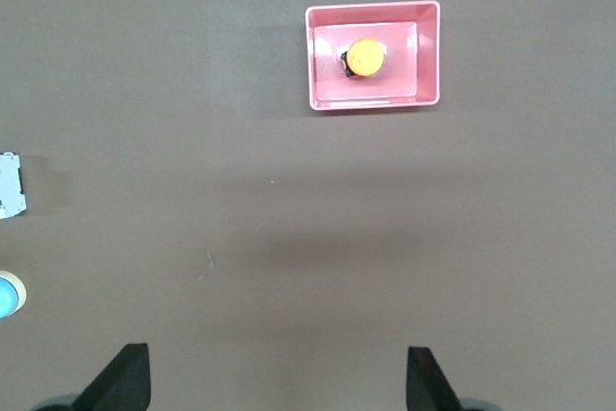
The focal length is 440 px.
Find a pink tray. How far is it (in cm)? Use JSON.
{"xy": [405, 26], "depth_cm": 53.0}
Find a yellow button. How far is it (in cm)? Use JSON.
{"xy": [365, 55], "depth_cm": 46.1}
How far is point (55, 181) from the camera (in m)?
0.574
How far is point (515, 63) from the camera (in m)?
0.546
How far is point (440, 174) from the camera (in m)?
0.576
